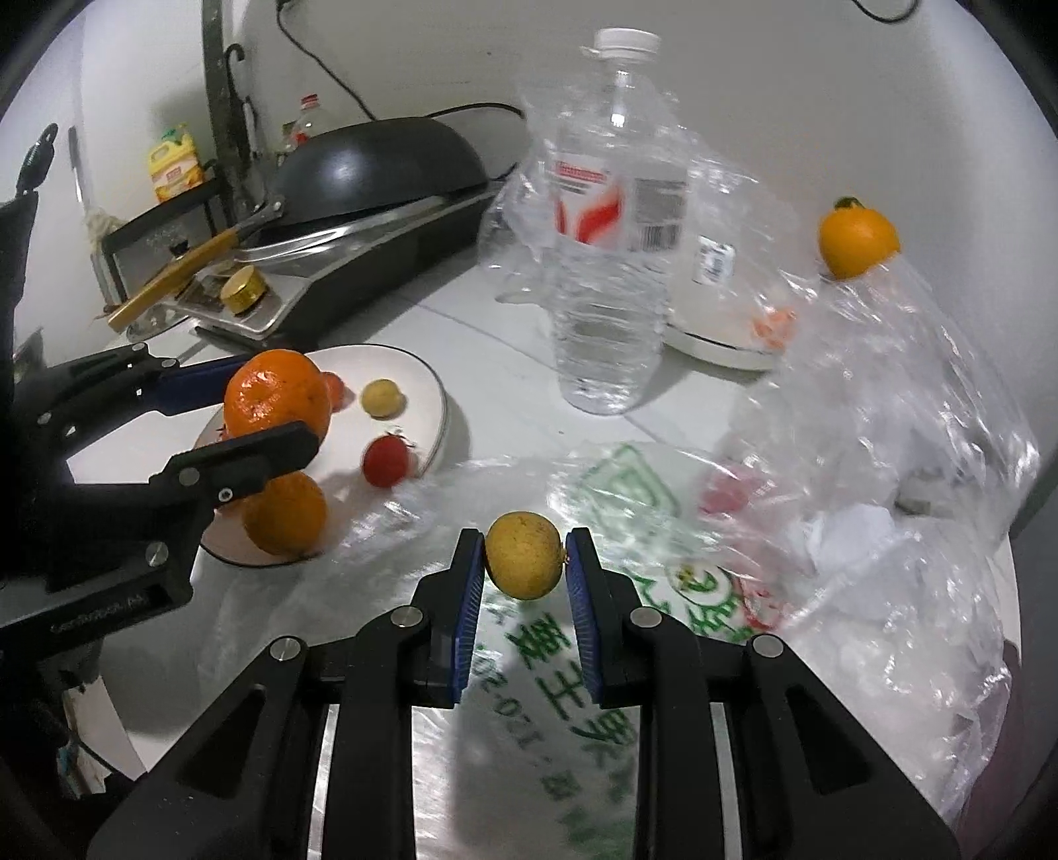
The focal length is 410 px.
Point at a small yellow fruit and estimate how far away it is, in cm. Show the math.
Location: (523, 556)
Edge pixels: (525, 511), (525, 601)
Apparent size = 601 - 511 = 90 px
Physical size ≈ 2.6 cm
Depth = focal length × physical size / apparent size = 410 × 2.6 / 90 = 11.8 cm
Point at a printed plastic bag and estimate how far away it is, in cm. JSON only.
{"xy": [563, 629], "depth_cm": 16.0}
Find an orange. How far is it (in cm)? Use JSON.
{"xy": [277, 397], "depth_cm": 12.1}
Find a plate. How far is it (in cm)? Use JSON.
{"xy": [430, 397], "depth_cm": 23.1}
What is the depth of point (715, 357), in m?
0.262
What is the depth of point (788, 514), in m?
0.135
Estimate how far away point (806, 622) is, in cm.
11.8
